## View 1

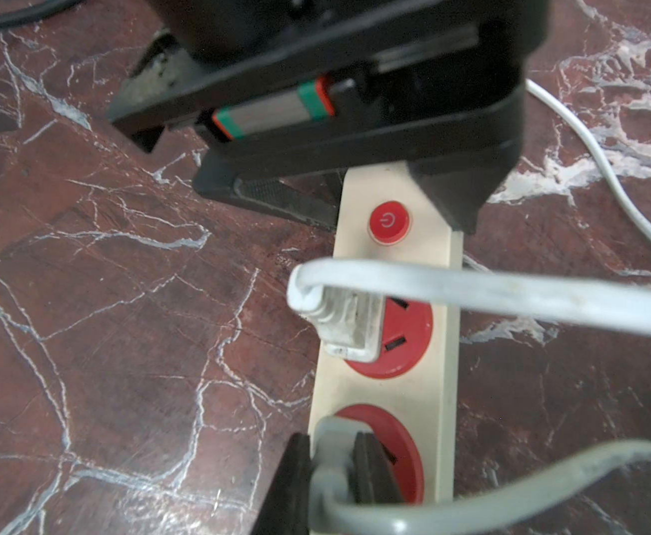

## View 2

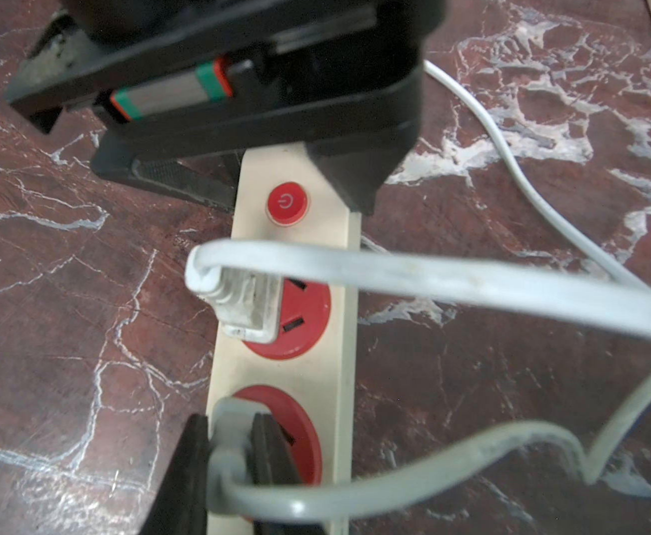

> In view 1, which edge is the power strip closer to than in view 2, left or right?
Right
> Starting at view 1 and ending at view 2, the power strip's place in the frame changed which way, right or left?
Left
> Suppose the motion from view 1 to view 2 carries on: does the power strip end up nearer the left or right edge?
Left
